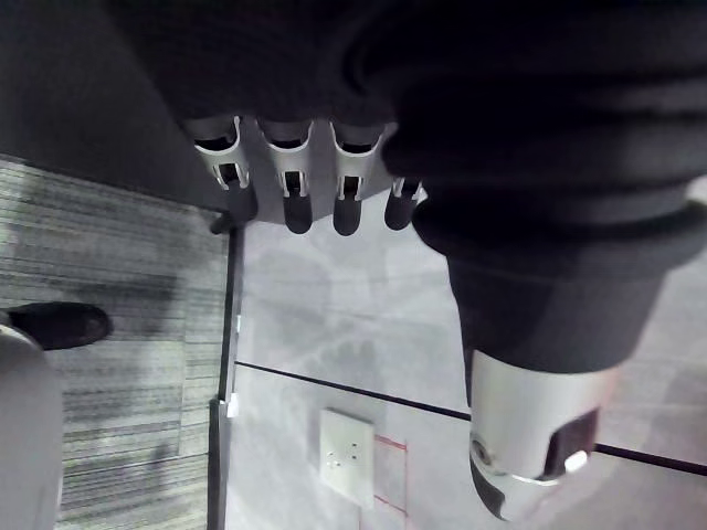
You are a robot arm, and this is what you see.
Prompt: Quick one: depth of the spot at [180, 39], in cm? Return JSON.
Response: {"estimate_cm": 6}

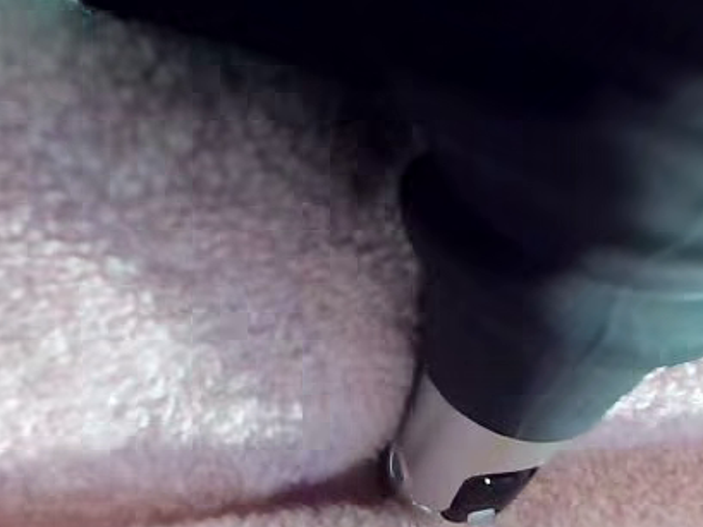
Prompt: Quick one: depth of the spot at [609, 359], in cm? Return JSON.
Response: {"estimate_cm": 7}

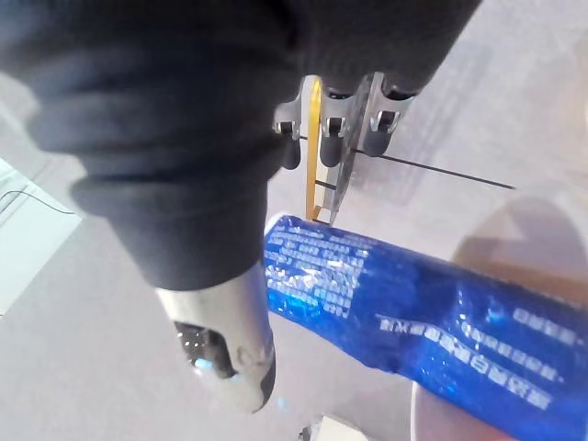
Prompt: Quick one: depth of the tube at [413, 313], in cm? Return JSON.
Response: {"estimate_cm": 11}

